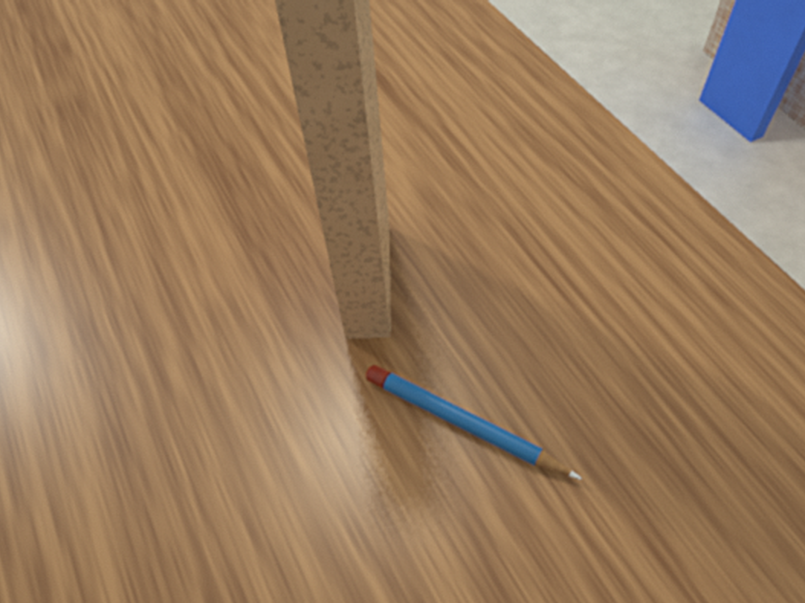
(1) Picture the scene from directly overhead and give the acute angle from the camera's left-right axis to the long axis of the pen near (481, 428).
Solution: ~32°.
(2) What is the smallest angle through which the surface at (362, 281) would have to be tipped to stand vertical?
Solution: ~0°.
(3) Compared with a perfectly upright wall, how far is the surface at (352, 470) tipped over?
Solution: ~90°.
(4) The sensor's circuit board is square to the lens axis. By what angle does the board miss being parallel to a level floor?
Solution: ~39°.
